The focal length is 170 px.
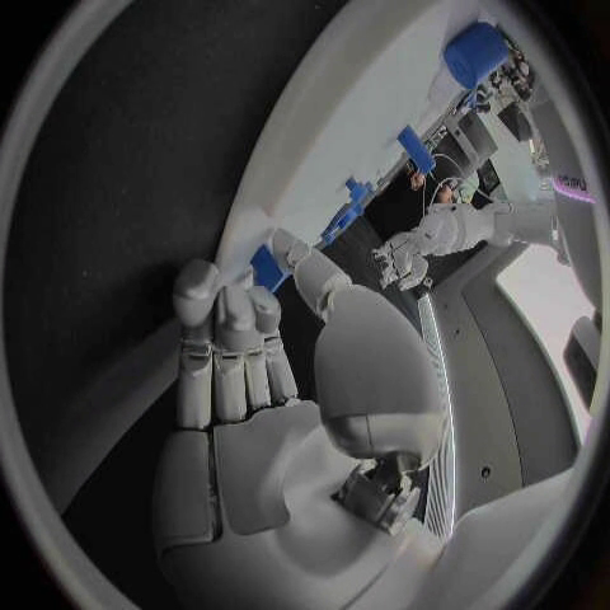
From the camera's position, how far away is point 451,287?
2.160m

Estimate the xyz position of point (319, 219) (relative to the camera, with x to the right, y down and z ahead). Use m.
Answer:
(0.025, -0.082, 0.197)

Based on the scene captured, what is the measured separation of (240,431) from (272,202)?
3.25 inches

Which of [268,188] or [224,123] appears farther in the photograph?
[268,188]

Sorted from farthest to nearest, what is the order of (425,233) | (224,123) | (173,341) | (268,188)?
(425,233), (173,341), (268,188), (224,123)

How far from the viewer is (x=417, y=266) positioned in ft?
1.288

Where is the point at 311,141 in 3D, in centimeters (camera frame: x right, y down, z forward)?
(0.4, -4.4, 4.8)

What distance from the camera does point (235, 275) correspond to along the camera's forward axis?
12.5cm

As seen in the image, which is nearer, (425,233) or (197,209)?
(197,209)

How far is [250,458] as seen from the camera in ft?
0.198

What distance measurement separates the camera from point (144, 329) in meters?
0.073

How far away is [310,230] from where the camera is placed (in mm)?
210

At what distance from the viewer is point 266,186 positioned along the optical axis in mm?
62

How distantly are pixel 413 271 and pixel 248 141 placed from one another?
47.7cm

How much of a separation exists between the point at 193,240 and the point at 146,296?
0.102 feet

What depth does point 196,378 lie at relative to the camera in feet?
0.236

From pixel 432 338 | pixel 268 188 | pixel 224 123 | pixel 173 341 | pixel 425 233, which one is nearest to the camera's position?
pixel 224 123

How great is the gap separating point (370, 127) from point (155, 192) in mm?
94

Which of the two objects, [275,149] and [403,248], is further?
[403,248]

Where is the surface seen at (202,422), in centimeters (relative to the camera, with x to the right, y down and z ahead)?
(-4.7, 4.6, 6.9)

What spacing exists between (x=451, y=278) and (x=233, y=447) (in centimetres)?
341.0

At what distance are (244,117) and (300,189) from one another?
0.113ft

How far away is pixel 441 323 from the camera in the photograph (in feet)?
6.923
